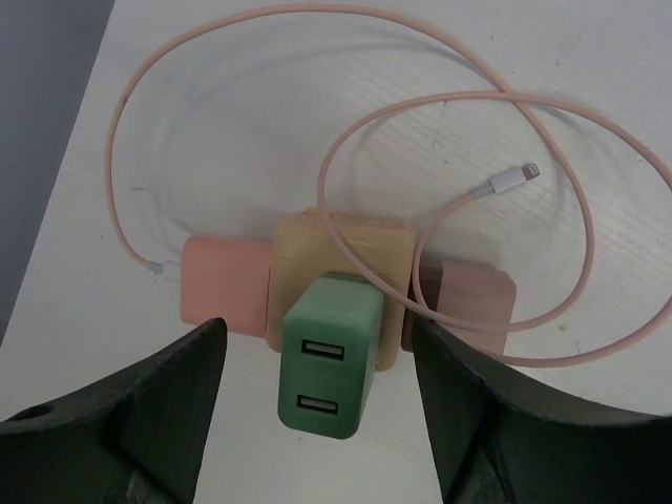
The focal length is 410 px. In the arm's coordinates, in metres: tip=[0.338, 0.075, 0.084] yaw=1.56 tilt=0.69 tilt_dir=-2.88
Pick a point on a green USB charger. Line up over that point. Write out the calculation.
Green USB charger: pixel (332, 324)
Going straight down, the gripper lands at: (320, 322)
Offset right in the image ≈ 0.012 m
Offset up in the image ≈ 0.011 m
Image right, in the arm's axes = (cos(yaw), sin(yaw)) = (cos(1.56), sin(1.56)) = (0.011, 1.000)
Image up, in the arm's axes = (-sin(yaw), cos(yaw)) = (-1.000, 0.011)
Move = offset right × image right + offset up × image up = 0.012 × (0.011, 1.000) + 0.011 × (-1.000, 0.011) = (-0.011, 0.012) m
New position = tip + move = (0.338, 0.075) + (-0.011, 0.012) = (0.327, 0.087) m
Distance to move = √((-0.011)² + 0.012²) = 0.016 m
Lined up to begin with (within 0.02 m)? 0.016 < 0.02, so yes
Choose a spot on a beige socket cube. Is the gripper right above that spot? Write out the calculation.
Beige socket cube: pixel (381, 240)
Going straight down, the gripper lands at: (320, 322)
Offset right in the image ≈ 0.020 m
Offset up in the image ≈ 0.028 m
Image right, in the arm's axes = (cos(yaw), sin(yaw)) = (cos(1.56), sin(1.56)) = (0.011, 1.000)
Image up, in the arm's axes = (-sin(yaw), cos(yaw)) = (-1.000, 0.011)
Move = offset right × image right + offset up × image up = 0.020 × (0.011, 1.000) + 0.028 × (-1.000, 0.011) = (-0.028, 0.020) m
New position = tip + move = (0.338, 0.075) + (-0.028, 0.020) = (0.310, 0.095) m
Distance to move = √((-0.028)² + 0.020²) = 0.034 m
Lined up (within 0.02 m)? 0.034 ≥ 0.02, so no
